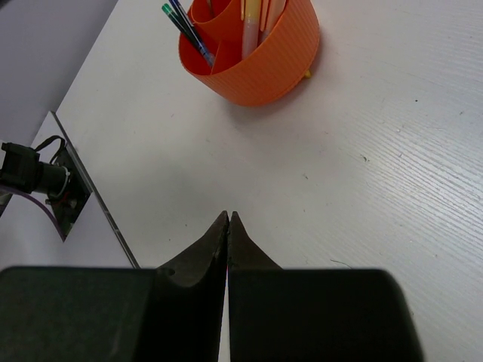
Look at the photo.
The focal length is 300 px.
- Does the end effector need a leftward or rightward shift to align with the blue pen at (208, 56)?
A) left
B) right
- A
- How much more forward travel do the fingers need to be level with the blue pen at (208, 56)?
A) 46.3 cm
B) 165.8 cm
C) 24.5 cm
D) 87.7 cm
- C
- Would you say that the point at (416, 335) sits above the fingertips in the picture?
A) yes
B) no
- B
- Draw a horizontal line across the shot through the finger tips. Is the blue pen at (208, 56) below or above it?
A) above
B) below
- A
